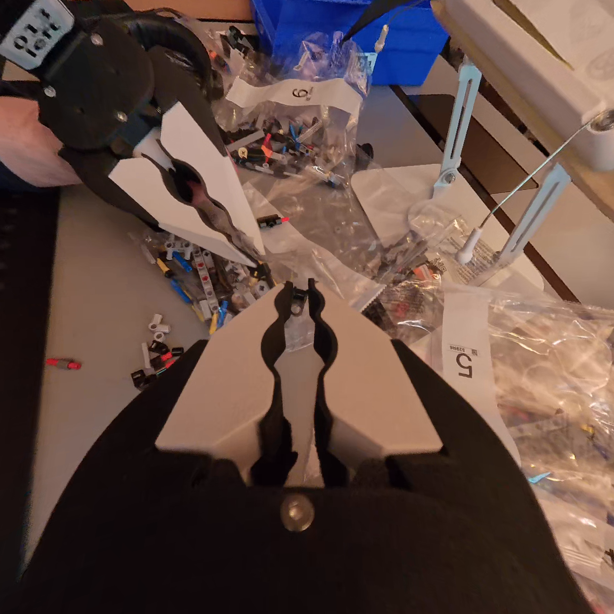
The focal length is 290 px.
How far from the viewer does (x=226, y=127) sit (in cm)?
37.7

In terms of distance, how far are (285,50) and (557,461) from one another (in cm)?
56.8

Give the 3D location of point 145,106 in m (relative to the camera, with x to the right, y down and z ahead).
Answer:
(-0.096, -0.119, 0.172)

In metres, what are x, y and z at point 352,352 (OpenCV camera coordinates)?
(0.014, 0.014, 0.089)

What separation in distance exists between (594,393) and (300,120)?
0.415 m

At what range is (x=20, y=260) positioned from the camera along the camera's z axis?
0.240 metres

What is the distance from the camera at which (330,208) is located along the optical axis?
344mm

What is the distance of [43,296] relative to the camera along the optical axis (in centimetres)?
24.0

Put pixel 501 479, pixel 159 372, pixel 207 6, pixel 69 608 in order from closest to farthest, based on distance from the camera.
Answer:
pixel 69 608
pixel 501 479
pixel 159 372
pixel 207 6

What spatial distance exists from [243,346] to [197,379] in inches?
0.68

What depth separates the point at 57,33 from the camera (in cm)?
15.4

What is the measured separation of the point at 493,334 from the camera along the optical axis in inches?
9.98

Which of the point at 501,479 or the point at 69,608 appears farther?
the point at 501,479

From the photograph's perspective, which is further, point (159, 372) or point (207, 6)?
point (207, 6)

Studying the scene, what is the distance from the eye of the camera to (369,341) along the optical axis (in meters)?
0.094

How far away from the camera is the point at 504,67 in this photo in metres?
0.205

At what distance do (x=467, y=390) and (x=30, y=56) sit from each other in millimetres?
341

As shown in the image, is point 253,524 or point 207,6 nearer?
point 253,524

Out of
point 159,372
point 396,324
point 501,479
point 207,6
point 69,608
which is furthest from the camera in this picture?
point 207,6

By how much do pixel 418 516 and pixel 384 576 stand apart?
0.43 inches

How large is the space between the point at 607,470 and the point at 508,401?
0.070m

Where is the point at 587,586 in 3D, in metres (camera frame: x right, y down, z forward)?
(0.177, 0.177, 0.184)

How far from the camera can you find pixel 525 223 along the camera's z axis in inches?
9.88
